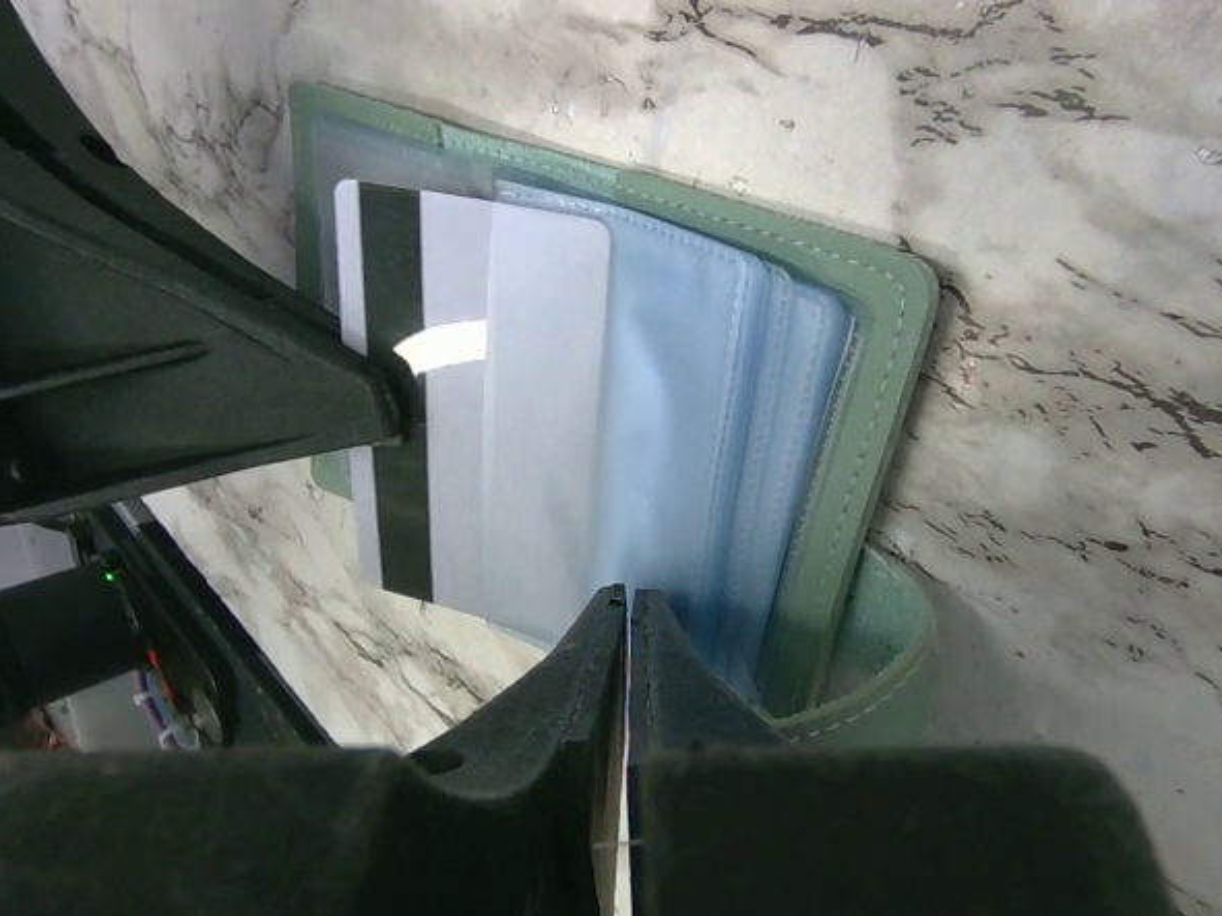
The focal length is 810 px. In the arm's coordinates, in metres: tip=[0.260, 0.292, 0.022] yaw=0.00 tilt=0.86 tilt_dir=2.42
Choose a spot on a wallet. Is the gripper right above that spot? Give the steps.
Wallet: pixel (844, 670)
Spot straight below the gripper: (671, 587)
Error right in the image ≈ 0.039 m
Error up in the image ≈ -0.001 m
Image right, in the arm's axes = (cos(yaw), sin(yaw)) = (cos(0.00), sin(0.00)) = (1.000, 0.000)
Image up, in the arm's axes = (-sin(yaw), cos(yaw)) = (0.000, 1.000)
Move = error right · image right + error up · image up = 0.039 · (1.000, 0.000) + (-0.001) · (0.000, 1.000) = (0.039, -0.001) m
New position = tip + move = (0.260, 0.292) + (0.039, -0.001) = (0.299, 0.291) m
Length of the move = √(0.039² + (-0.001)²) = 0.039 m
Lined up (within 0.02 m)? 0.039 ≥ 0.02, so no
